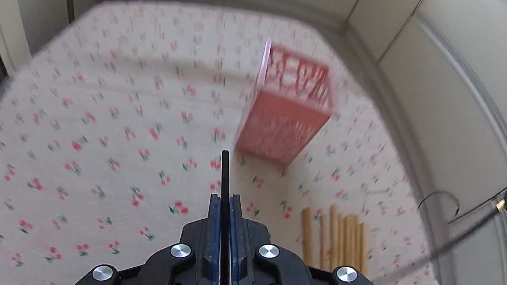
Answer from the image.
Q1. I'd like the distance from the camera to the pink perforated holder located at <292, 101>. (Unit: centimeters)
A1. The pink perforated holder located at <292, 101> sits about 21.4cm away.

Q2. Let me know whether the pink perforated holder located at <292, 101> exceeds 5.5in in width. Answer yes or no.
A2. No.

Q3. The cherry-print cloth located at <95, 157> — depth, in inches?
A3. 9.1in or so.

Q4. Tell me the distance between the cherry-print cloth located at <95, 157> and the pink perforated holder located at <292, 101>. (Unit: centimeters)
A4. The distance is about 20.1cm.

